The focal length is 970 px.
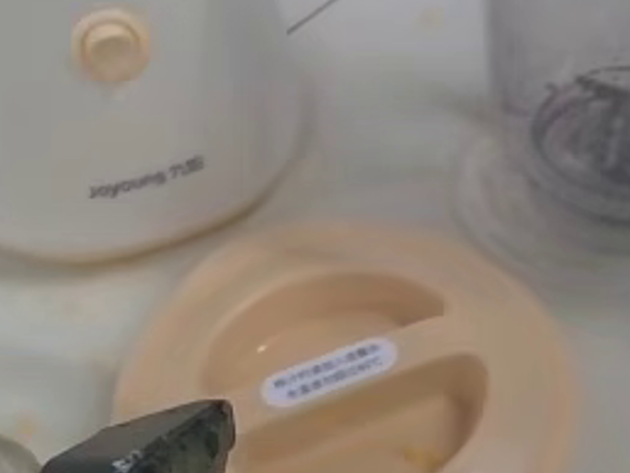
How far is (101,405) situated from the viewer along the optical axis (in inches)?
11.81

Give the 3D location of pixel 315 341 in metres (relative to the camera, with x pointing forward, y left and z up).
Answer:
(0.295, 0.000, -0.032)

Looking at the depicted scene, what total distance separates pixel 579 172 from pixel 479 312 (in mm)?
61

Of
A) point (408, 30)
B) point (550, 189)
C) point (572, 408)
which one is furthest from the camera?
point (408, 30)

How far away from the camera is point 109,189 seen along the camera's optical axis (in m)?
0.333

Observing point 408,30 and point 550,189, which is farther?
point 408,30

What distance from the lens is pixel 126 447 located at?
3.22 inches

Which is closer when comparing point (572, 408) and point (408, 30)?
point (572, 408)

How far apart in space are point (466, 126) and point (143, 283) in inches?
5.49

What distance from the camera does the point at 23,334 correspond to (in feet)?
1.084

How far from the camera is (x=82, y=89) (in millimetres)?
311

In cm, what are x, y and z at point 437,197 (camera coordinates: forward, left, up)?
(35.6, -4.5, 1.4)

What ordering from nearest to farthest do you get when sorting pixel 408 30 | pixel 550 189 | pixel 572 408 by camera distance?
pixel 572 408
pixel 550 189
pixel 408 30

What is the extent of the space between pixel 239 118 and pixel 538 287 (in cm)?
11.8

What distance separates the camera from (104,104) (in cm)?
31.5

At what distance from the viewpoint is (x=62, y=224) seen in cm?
33.9

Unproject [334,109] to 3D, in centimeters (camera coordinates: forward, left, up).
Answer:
(40.0, -0.9, 5.0)

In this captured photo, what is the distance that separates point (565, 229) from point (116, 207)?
6.05 inches

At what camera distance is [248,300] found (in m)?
0.304

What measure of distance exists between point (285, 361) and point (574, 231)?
114mm

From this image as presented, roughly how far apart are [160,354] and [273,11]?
13.8cm

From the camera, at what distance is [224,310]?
0.303m
